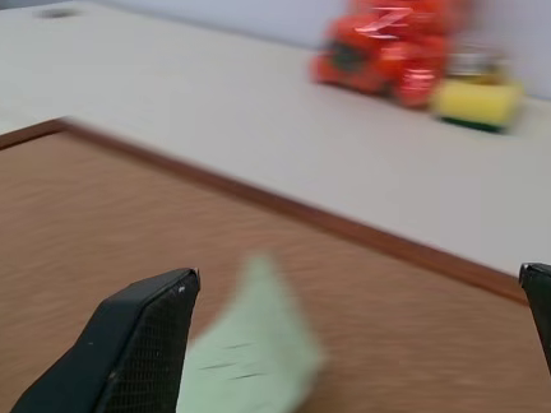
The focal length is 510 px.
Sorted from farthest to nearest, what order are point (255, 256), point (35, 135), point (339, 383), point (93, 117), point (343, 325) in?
point (93, 117), point (35, 135), point (255, 256), point (343, 325), point (339, 383)

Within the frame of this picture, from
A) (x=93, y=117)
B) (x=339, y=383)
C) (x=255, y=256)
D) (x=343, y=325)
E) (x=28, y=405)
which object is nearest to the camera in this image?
(x=28, y=405)

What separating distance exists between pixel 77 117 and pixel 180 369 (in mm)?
385

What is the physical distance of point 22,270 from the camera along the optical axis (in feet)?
0.759

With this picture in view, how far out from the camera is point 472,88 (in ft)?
1.480

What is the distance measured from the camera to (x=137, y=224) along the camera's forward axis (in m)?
0.268

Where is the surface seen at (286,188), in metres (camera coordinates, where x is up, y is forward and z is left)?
(0.012, 0.336, -0.008)

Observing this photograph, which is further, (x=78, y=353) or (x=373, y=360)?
(x=373, y=360)

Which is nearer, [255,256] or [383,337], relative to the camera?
[383,337]

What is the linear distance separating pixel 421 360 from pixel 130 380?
14.6 centimetres

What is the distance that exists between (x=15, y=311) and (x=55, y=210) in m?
0.083

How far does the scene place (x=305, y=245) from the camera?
255 millimetres

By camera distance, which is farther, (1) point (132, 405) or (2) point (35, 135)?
(2) point (35, 135)

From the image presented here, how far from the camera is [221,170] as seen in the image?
357mm

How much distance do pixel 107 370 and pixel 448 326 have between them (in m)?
0.171

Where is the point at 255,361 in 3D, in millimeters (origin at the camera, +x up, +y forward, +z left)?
(-57, 182, 7)

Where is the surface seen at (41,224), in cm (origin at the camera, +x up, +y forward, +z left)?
(-1.0, 26.6, 12.0)

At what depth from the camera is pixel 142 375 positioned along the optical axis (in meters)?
0.071

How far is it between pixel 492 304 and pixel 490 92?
11.29 inches

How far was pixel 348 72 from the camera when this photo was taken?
517 mm

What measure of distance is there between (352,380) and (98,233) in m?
0.151

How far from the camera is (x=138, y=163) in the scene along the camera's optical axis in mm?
334

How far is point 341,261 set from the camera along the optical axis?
244 mm
